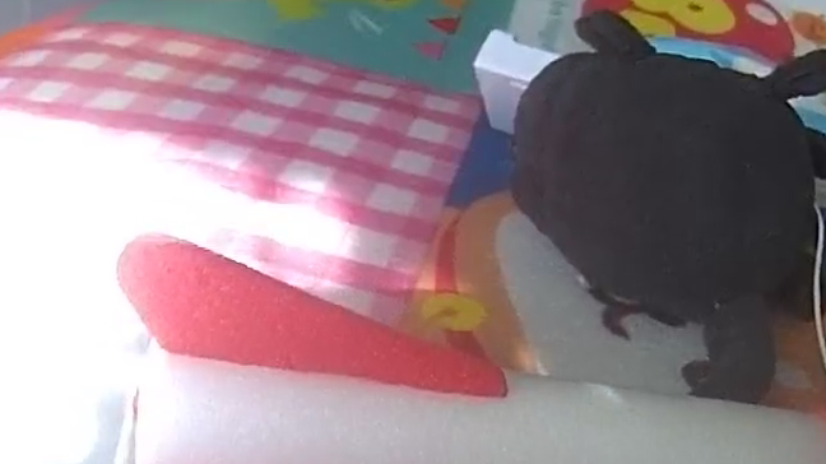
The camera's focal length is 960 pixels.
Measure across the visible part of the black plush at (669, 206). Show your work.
Actual size ≈ 8.4 cm
Edges: (512, 178), (813, 233)
Apparent size = √((813 − 512)² + (233 − 178)²) = 306 px
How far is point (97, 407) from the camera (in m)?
0.201
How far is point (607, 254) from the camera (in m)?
0.251
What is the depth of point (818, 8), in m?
0.478
